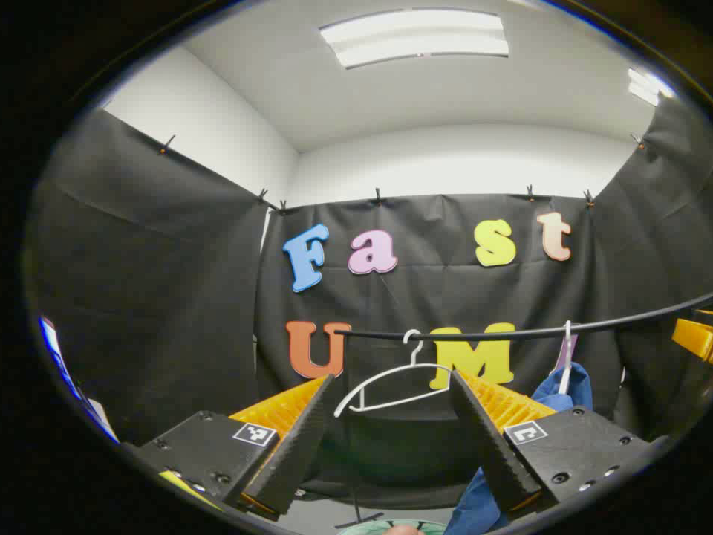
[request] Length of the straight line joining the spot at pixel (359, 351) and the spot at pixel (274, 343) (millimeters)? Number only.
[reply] 386
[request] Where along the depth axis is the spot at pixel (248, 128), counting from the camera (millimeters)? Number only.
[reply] 1386
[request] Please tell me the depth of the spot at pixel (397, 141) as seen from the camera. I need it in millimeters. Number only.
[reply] 1649
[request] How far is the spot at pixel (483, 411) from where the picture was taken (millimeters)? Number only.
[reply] 74
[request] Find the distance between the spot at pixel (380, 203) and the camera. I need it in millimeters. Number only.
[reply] 1039
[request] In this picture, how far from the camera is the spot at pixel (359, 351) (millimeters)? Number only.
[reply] 848
